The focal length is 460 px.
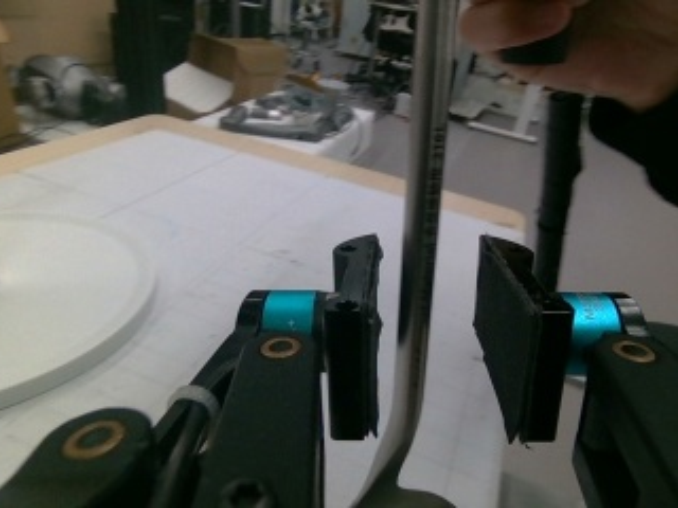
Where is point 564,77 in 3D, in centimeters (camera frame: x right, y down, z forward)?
(9.5, -7.5, 18.5)

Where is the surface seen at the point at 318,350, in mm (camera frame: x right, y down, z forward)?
(-3, 15, 73)

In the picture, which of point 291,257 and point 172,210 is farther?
point 172,210

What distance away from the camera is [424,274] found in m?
0.078

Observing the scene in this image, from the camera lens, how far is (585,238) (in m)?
1.991

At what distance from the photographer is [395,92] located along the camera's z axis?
11.201ft

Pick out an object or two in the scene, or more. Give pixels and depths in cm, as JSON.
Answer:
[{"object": "thin metal shaft", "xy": [422, 212], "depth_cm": 7.4}]

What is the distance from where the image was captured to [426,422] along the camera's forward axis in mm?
274

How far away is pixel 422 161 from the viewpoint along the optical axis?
0.070 m

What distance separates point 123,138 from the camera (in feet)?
1.987

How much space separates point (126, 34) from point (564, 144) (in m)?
1.450

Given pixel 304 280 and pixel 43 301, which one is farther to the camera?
pixel 304 280

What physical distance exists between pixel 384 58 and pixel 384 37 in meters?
0.158

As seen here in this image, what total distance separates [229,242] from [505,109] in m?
3.745

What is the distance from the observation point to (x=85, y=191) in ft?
1.556

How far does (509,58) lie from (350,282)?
11.8 centimetres

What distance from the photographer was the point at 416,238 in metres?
0.076

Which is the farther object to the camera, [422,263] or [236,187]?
[236,187]
